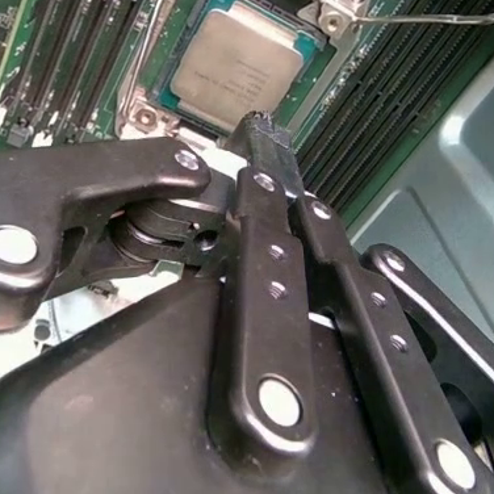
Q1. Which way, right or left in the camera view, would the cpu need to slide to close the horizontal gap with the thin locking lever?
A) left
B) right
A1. B) right

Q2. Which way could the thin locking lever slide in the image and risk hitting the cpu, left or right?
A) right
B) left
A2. B) left

